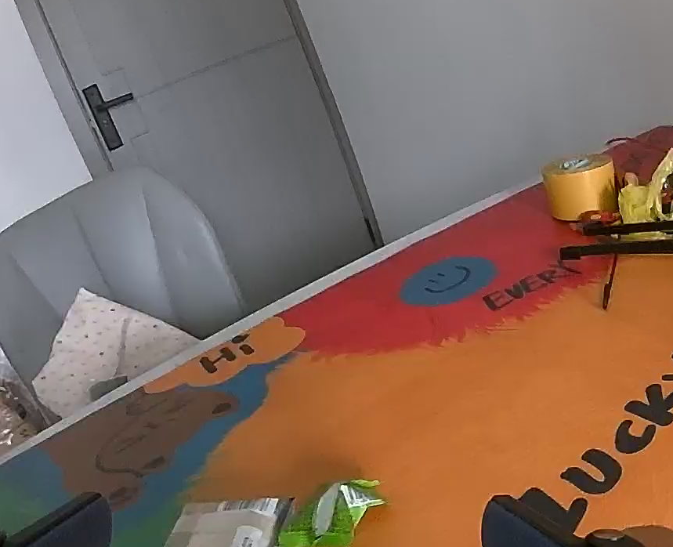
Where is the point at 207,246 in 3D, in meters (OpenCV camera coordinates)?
(-0.241, -0.054, 1.086)

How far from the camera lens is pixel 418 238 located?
2.223 ft

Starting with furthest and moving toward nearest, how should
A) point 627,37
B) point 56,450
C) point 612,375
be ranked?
point 627,37, point 56,450, point 612,375

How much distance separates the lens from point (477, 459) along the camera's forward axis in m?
0.33

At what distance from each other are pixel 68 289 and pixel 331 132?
1.30 m

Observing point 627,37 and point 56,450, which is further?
point 627,37

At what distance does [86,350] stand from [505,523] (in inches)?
41.38

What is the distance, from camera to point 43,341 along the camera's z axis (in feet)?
3.36

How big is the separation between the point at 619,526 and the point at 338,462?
18.6cm

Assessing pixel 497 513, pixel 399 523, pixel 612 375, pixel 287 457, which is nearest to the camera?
pixel 497 513

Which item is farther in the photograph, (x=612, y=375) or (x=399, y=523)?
(x=612, y=375)

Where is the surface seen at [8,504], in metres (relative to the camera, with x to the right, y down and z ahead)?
(-0.297, 0.202, 0.440)

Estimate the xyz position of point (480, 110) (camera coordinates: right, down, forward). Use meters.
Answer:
(0.349, -0.401, 1.357)

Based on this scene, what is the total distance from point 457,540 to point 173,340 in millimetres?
884

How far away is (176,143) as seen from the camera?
6.345 feet

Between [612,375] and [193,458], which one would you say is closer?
[612,375]

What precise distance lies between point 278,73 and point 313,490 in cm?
188.6

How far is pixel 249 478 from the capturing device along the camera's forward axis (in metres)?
0.38

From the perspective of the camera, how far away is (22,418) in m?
1.60

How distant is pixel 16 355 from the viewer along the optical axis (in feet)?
3.22

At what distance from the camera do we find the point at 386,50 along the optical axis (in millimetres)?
1609

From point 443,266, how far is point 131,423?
1.111 ft

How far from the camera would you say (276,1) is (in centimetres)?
195.3
